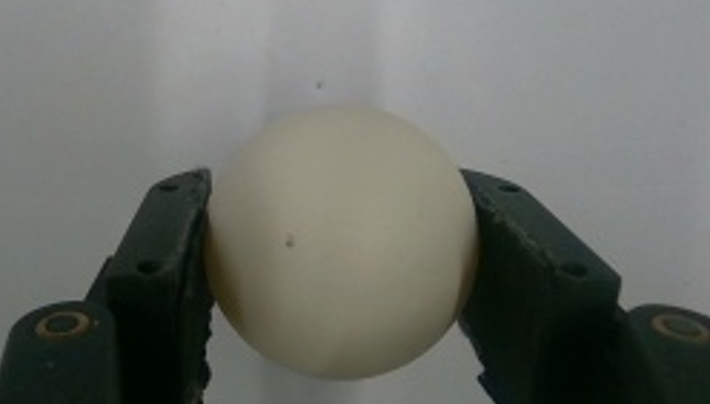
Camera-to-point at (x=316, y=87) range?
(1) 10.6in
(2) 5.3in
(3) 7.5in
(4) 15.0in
2
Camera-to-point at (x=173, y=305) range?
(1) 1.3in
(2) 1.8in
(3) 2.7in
3
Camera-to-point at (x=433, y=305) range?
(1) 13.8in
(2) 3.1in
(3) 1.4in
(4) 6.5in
2
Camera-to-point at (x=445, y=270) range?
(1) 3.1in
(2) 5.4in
1
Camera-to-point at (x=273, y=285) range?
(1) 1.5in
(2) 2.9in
2
